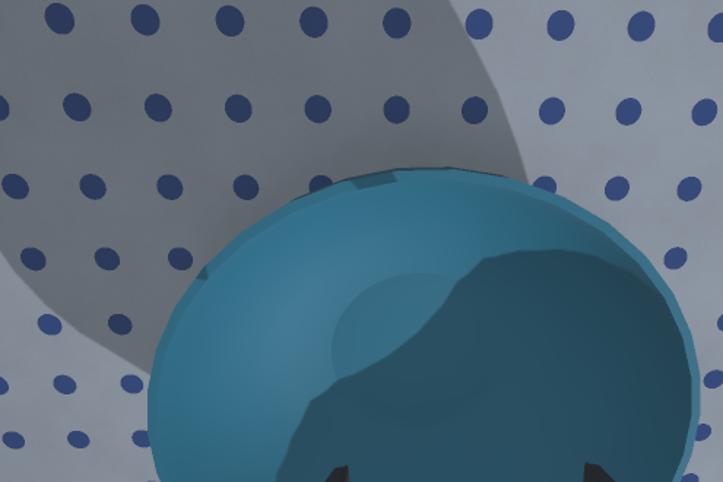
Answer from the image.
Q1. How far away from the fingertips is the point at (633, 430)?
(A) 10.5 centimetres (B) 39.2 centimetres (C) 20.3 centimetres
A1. (A)

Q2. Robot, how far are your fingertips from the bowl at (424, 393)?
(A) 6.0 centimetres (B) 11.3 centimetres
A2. (B)

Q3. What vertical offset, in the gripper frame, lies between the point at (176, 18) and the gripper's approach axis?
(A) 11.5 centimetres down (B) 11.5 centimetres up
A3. (B)

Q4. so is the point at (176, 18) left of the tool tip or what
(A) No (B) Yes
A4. (B)

